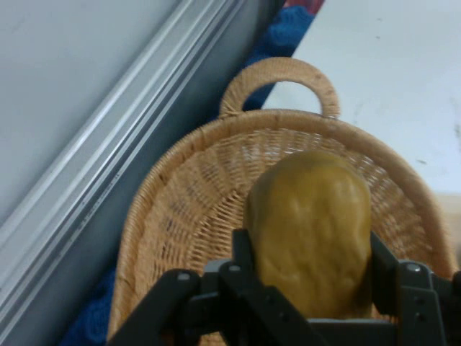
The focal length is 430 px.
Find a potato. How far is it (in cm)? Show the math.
Pixel: (311, 231)
Endpoints: (249, 234), (370, 234)
Apparent size = 370 − 249 = 121 px
True size ≈ 4.3 cm
Depth = focal length × true size / apparent size = 430 × 4.3 / 121 = 15.3 cm
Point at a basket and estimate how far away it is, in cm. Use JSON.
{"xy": [181, 210], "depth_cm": 40.6}
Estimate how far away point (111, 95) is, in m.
0.561
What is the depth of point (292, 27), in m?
0.773
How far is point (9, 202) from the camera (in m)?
0.491
